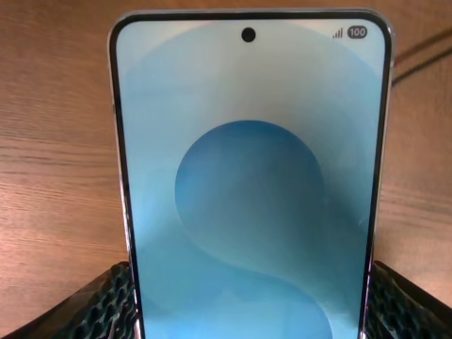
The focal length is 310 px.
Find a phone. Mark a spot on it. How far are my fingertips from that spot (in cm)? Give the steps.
Where the fingertips would meet: at (250, 277), depth ≈ 9.5 cm
Phone: at (250, 88), depth ≈ 7.7 cm
Forward = object depth - fingertip depth = 7.7 - 9.5 = -1.8 cm
Right of the fingertips ≈ 0.0 cm
Down from the fingertips ≈ -5.4 cm
Distance = √(forward² + right² + down²) = √((-1.8)² + 0.0² + (-5.4)²) = 5.7 cm
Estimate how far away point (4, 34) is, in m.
0.20
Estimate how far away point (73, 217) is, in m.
0.26
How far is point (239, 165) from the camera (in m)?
0.08
